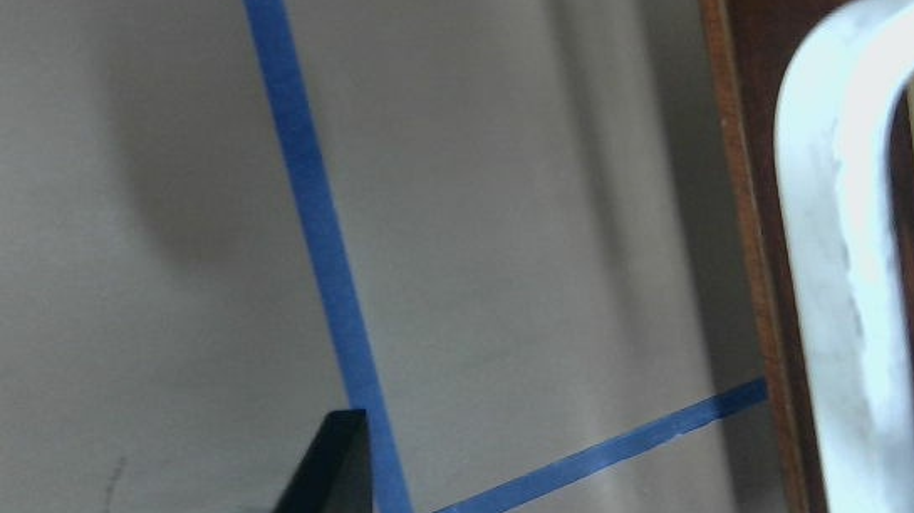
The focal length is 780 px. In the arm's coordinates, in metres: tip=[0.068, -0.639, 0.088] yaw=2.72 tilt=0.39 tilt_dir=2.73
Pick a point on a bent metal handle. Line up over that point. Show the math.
Bent metal handle: pixel (847, 74)
Where the gripper would land: (471, 300)
Gap right in the image: about 0.022 m
Gap up in the image: about 0.071 m
Image right, in the arm's axes = (cos(yaw), sin(yaw)) = (cos(2.72), sin(2.72)) = (-0.912, 0.409)
Image up, in the arm's axes = (-sin(yaw), cos(yaw)) = (-0.409, -0.912)
Move = gap right * image right + gap up * image up = 0.022 * (-0.912, 0.409) + 0.071 * (-0.409, -0.912) = (-0.049, -0.056) m
New position = tip + move = (0.068, -0.639) + (-0.049, -0.056) = (0.019, -0.695) m
Distance to move = sqrt((-0.049)^2 + (-0.056)^2) = 0.074 m
Lined up to begin with (within 0.02 m)? 0.074 >= 0.02, so no
